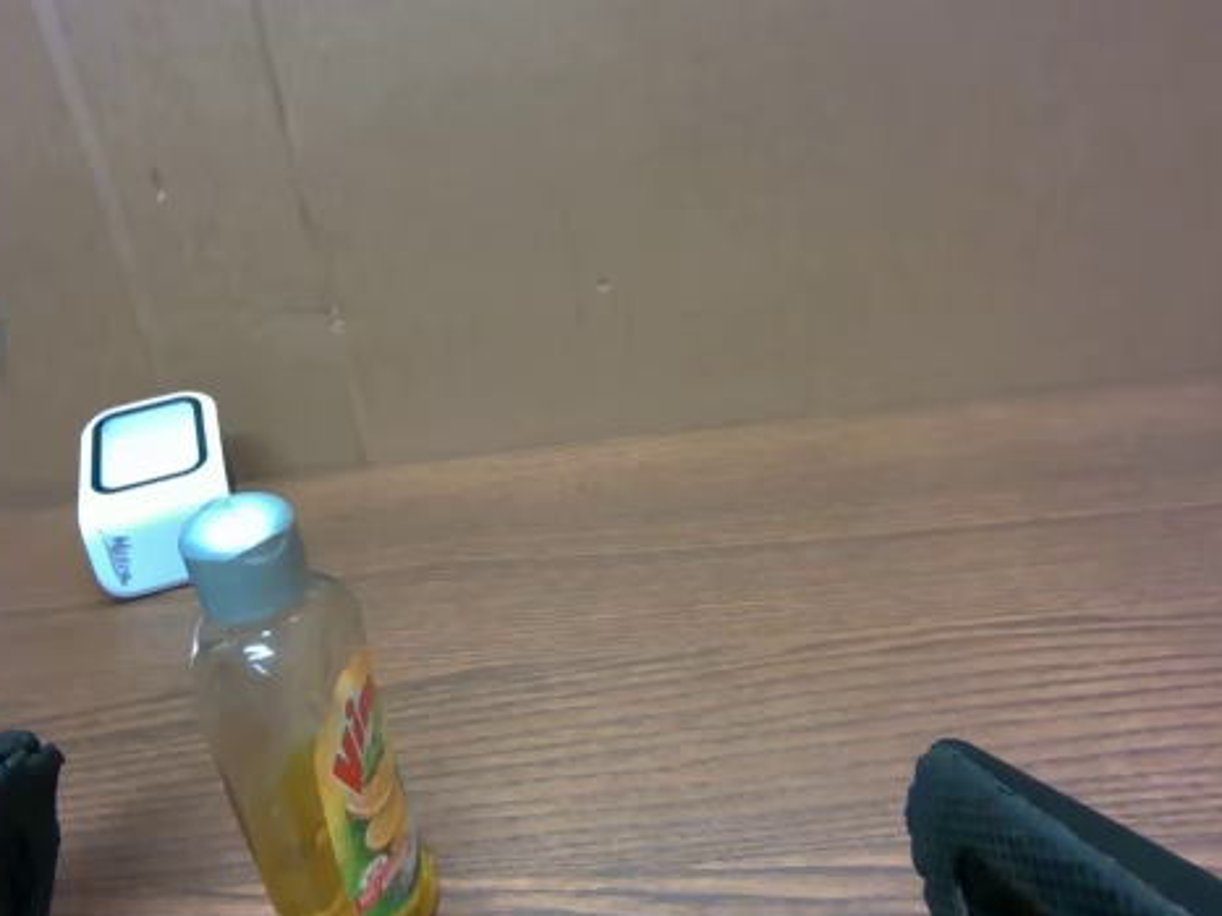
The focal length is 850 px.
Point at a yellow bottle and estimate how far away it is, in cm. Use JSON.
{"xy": [283, 666], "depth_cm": 22.8}
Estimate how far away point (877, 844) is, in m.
0.293
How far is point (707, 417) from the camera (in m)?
0.630
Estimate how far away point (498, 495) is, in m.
0.581
